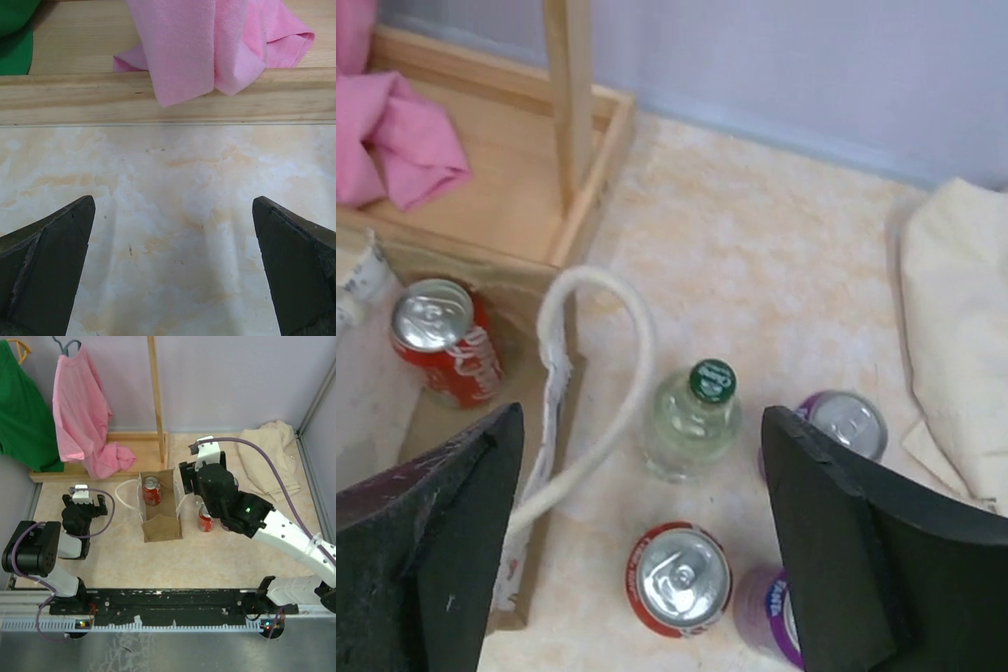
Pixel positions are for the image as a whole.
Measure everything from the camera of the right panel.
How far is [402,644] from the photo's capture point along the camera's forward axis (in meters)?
0.08

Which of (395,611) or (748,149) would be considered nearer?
(395,611)

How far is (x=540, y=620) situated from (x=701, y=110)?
538 millimetres

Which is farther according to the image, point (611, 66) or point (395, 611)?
point (611, 66)

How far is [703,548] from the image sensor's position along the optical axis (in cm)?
30.8

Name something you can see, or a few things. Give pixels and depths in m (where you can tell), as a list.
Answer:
- clear green-capped bottle [690,418]
- red can [678,578]: 0.301 m

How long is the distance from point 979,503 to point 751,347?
0.23 meters

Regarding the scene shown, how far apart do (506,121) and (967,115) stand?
0.48m

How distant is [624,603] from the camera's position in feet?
1.34

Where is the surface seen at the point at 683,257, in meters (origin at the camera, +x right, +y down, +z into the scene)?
(0.012, -0.077, 0.546)

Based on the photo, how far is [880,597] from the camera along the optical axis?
7.2cm

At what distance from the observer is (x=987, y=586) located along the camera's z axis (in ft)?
0.17

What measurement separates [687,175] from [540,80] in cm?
17.9

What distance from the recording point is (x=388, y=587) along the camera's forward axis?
7.1 cm

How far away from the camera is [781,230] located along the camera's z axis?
575mm

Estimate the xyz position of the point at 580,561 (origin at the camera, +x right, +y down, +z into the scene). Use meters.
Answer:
(-0.070, 0.172, 0.416)

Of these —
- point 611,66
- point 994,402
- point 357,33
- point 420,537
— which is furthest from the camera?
point 611,66

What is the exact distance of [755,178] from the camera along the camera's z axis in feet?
1.97
